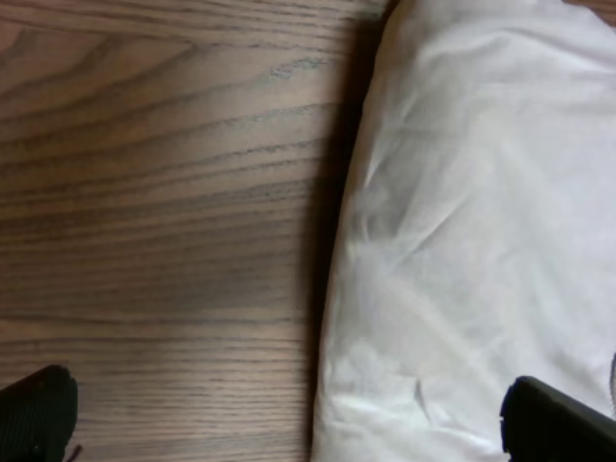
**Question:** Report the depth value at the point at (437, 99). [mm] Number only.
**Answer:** 200

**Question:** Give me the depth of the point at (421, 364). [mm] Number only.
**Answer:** 233

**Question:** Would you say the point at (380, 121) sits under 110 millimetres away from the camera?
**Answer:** No

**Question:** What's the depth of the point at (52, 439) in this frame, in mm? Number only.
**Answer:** 85

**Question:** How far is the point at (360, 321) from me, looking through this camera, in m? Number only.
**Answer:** 0.217

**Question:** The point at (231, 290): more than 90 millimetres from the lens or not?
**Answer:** Yes

